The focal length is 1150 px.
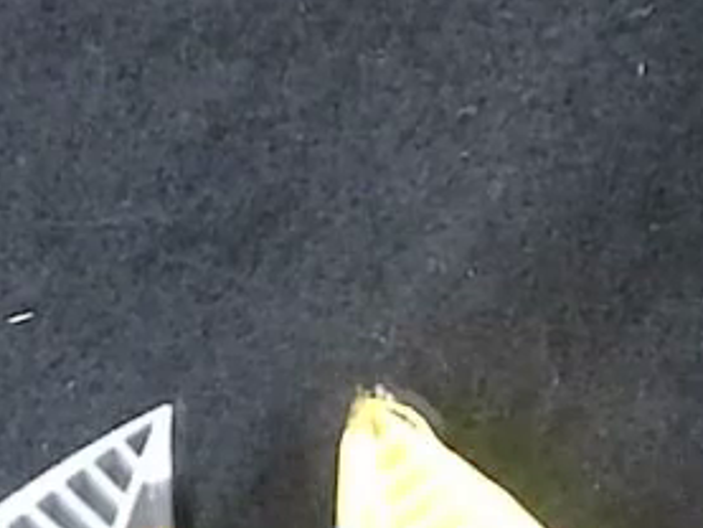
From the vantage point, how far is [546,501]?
132 mm

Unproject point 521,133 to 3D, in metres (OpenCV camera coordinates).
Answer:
(0.020, -0.016, 0.141)

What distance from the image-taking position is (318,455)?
0.436 feet

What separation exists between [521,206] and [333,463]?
37 millimetres

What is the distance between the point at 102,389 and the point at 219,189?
28mm

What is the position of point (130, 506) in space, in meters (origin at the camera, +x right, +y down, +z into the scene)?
(-0.021, 0.023, 0.109)

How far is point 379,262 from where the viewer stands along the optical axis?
5.41 inches

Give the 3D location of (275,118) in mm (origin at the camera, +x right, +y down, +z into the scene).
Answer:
(-9, -18, 141)

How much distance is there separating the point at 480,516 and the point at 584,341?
0.038 meters

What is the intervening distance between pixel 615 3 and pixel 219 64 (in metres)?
0.049

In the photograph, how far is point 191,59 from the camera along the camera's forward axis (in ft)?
0.468

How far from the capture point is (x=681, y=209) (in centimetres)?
13.9

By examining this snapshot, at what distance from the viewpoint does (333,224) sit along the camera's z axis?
0.138 metres

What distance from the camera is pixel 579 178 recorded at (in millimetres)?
140

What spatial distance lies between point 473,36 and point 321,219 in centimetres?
2.9

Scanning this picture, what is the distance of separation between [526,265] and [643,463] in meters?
0.026

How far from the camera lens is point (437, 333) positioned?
136 millimetres

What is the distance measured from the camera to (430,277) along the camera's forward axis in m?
0.137
